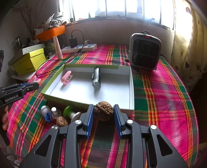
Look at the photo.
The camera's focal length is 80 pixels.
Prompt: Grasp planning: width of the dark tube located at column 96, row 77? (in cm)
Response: 2.3 centimetres

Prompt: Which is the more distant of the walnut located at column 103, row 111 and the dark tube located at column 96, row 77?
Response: the dark tube

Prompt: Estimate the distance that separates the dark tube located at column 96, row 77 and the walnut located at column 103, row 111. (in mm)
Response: 123 millimetres

